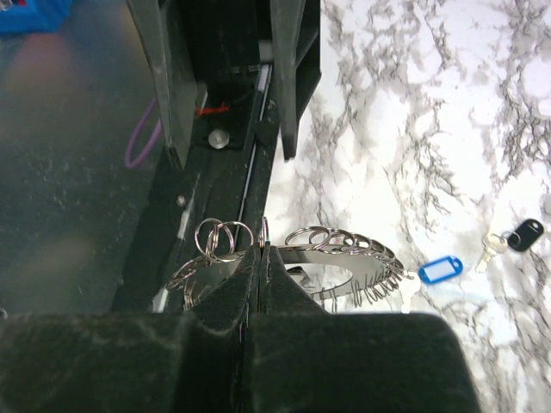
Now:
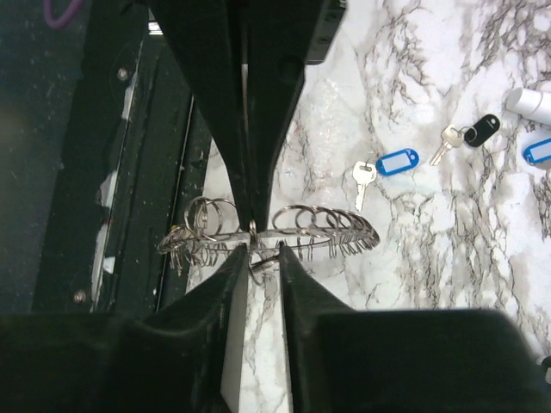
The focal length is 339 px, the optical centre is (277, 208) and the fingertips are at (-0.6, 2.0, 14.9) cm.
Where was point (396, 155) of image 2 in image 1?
[438, 263]
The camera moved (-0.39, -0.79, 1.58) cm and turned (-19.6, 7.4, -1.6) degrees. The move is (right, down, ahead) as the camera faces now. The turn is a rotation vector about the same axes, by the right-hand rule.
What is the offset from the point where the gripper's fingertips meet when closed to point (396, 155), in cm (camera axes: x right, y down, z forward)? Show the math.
Match in image 1: (438, 263)
Lens distortion: small
With the camera's turn undone = (438, 263) rotated by (19.6, -7.4, 1.6) degrees = (387, 150)
Shift in x = 387 − 396 = -9 px, too small to triangulate
Depth ≈ 36.8 cm
Right of the camera = (x − centre x) × depth / focal length = (396 − 277) × 36.8 / 339 = 12.9 cm
Down from the camera = (y − centre y) × depth / focal length = (155 − 208) × 36.8 / 339 = -5.8 cm
Offset = (right, down, depth) − fingertips = (12.9, -5.8, 36.8) − (-0.6, 2.0, 14.9) = (13.5, -7.8, 21.9) cm
Would closing now pinch that exact spot? no
